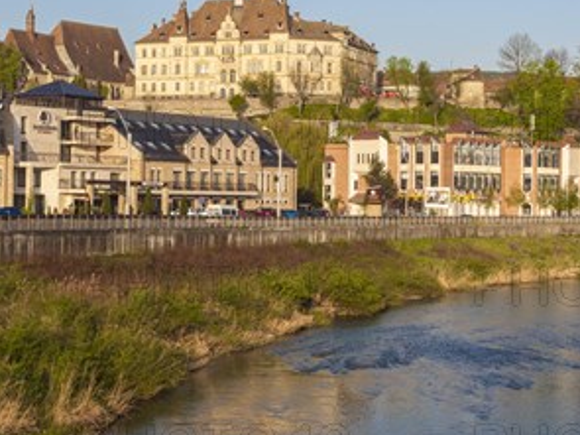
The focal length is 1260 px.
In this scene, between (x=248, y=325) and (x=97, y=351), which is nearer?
(x=97, y=351)

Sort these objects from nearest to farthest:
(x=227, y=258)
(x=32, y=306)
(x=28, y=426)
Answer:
(x=28, y=426)
(x=32, y=306)
(x=227, y=258)

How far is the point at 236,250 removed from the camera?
215 ft

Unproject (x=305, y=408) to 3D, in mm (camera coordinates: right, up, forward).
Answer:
(464, -5640, 37490)

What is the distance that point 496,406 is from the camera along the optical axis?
38.7 metres

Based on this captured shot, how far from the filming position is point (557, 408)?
3872cm

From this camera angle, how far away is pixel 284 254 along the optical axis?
67.3 metres

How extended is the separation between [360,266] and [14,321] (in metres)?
34.4

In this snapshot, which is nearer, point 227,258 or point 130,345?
point 130,345

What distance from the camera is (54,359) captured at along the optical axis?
34817mm

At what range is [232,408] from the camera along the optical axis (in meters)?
37.0

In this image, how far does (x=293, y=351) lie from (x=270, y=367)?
4.13m

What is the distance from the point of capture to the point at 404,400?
129 feet

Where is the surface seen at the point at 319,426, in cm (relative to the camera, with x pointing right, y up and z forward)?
(82, -580, 3528)

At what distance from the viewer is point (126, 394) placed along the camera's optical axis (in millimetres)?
36093

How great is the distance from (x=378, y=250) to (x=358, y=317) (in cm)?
1691

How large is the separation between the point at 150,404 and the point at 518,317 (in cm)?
2873

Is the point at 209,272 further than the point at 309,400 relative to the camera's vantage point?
Yes

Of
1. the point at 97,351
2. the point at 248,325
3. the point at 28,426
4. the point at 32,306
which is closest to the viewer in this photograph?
the point at 28,426

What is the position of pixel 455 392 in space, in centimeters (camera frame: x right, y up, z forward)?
(530, -562, 4074)

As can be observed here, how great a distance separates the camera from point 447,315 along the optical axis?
61.4 metres

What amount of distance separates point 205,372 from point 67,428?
37.1 feet

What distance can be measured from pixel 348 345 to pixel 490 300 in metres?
21.6
